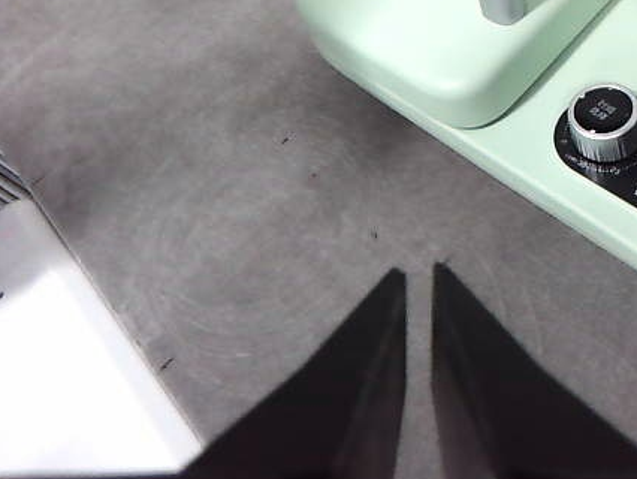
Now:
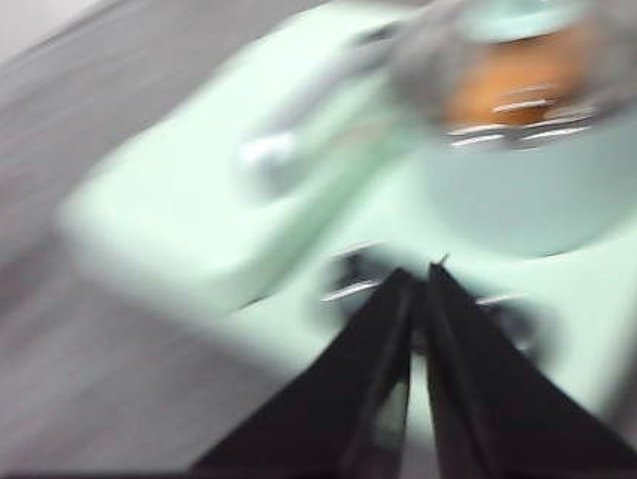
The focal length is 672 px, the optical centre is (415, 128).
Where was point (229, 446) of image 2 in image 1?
on the gripper
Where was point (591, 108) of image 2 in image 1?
out of view
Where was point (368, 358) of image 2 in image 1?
on the gripper
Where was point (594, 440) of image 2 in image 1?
on the gripper
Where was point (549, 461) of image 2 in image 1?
on the gripper
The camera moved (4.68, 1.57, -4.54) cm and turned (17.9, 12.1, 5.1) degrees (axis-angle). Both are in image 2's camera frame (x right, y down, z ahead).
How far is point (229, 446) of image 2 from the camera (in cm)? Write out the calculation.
Match in image 1: it moves with the camera, so can't triangulate
Depth ≈ 7.1 cm
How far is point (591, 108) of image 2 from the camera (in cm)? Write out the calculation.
Match in image 1: out of view, so can't triangulate
Depth ≈ 30.6 cm
